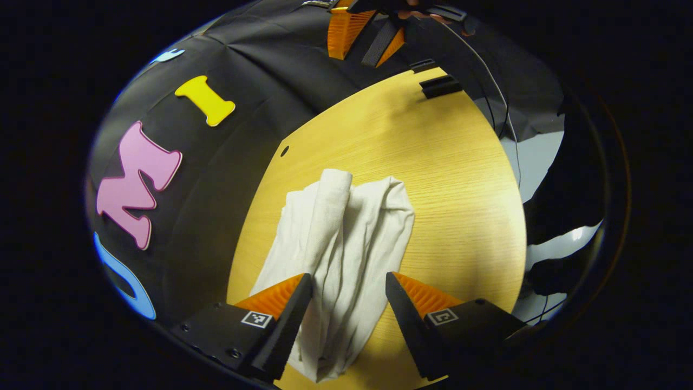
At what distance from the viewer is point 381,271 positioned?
0.508ft

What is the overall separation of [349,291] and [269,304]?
8.3 centimetres

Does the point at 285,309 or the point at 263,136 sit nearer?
the point at 285,309

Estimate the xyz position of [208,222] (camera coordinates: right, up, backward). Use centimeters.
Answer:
(-45.8, -9.3, -43.8)

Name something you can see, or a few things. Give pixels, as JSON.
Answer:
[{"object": "yellow wooden table", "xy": [459, 179]}, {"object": "white trousers", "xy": [346, 233]}, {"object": "thin cable", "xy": [501, 97]}, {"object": "black cloth wall", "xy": [271, 70]}]

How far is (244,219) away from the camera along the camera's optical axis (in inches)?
21.85

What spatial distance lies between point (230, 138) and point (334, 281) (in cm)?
58.7

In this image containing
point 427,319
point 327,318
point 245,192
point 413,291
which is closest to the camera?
point 427,319

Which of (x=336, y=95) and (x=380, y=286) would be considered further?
(x=336, y=95)

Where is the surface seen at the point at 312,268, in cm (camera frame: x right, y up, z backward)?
(-2.9, -6.9, -13.5)

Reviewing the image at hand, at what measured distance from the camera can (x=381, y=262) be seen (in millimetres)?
163

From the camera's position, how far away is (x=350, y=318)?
132 millimetres

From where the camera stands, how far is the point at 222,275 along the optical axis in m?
0.440

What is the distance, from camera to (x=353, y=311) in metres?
0.136

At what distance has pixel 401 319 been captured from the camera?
2.82 inches

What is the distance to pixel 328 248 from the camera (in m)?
0.149

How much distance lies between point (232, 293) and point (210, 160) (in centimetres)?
49.4

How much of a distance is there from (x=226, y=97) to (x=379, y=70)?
79.3cm
